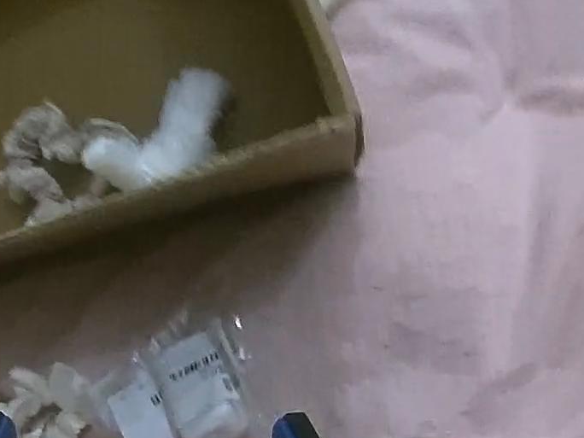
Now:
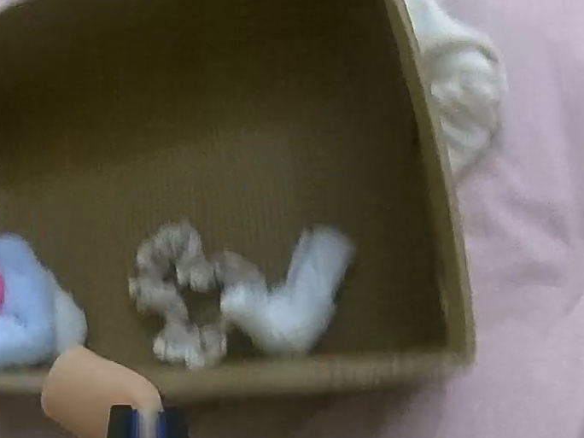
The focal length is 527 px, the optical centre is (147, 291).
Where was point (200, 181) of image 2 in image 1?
[59, 58]
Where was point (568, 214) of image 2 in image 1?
[467, 22]
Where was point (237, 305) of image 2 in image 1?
[100, 154]
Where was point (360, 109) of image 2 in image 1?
out of view
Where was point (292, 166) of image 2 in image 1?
[151, 21]
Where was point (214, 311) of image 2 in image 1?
[85, 178]
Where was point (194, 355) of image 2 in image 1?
hidden
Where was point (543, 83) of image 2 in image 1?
out of view
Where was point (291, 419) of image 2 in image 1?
[186, 277]
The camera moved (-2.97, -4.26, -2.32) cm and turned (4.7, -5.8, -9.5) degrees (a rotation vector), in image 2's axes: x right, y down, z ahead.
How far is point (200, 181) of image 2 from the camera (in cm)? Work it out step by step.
Same point in image 1: (59, 58)
Lens distortion: too large to triangulate
Estimated depth ≈ 28.5 cm
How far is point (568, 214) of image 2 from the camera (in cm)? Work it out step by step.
Same point in image 1: (467, 22)
Lens distortion: too large to triangulate
Estimated depth ≈ 20.1 cm
